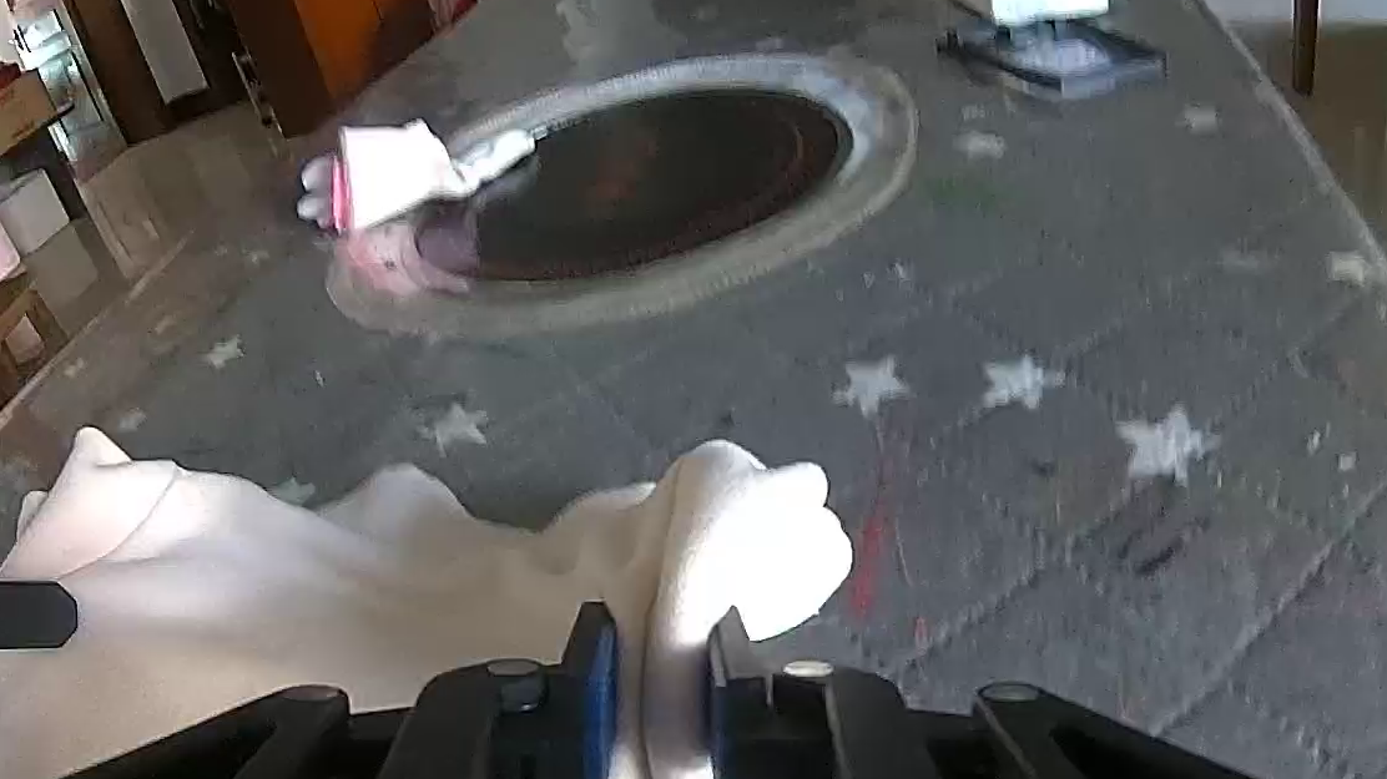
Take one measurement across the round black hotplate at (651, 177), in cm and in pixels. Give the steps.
True size ~ 23.2 cm
Edge pixels: (420, 252), (839, 117)
Apparent size = sqrt((839 - 420)**2 + (252 - 117)**2) = 440 px
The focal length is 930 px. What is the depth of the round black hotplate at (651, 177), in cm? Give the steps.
Depth = focal length * true size / apparent size = 930 * 23.2 / 440 = 49.0 cm
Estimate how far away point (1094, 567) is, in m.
0.21
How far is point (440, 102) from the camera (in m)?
0.69
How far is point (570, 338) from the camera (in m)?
0.36
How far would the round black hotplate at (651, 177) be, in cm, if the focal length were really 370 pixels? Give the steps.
Depth = focal length * true size / apparent size = 370 * 23.2 / 440 = 19.5 cm
